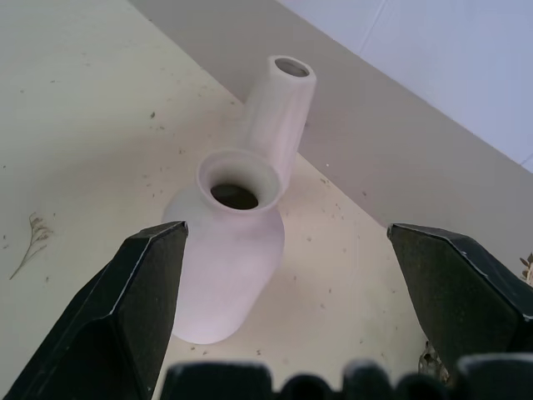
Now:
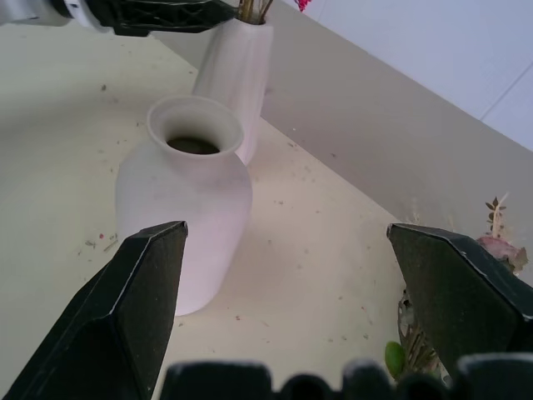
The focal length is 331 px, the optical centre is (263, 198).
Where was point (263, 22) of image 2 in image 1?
[307, 73]
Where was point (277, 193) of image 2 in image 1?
[306, 229]
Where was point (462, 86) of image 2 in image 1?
[503, 129]
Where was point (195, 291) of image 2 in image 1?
[222, 324]
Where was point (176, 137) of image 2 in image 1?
[219, 184]
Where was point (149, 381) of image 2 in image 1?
on the gripper
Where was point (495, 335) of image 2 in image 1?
on the gripper
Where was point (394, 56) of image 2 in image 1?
[433, 94]
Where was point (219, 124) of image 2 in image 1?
[259, 177]
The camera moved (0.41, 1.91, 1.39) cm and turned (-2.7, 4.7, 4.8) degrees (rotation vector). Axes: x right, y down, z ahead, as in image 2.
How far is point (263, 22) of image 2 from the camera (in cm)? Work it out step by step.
Same point in image 1: (307, 73)
Lens distortion: small
Corrected for the turn = (307, 73) rotated by (2.7, -4.7, -4.8) degrees = (269, 54)
Disparity in y = 54 - 22 = 32 px
Pixels from centre = 54 - 198 = -144 px
Depth = (focal length * move down - pixels from centre * move ahead) / disparity = (331 * 1.91 - (-144) * 1.39) / 32 = (632.21 - (-200.16)) / 32 = 832.37 / 32 = 26.0 cm
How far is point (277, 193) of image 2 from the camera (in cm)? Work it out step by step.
Same point in image 1: (306, 229)
Lens distortion: small
Corrected for the turn = (306, 229) rotated by (2.7, -4.7, -4.8) degrees = (280, 211)
Disparity in y = 211 - 193 = 18 px
Pixels from centre = 211 - 198 = 13 px
Depth = (focal length * move down - pixels from centre * move ahead) / disparity = (331 * 1.91 - 13 * 1.39) / 18 = (632.21 - 18.07) / 18 = 614.14 / 18 = 34.1 cm
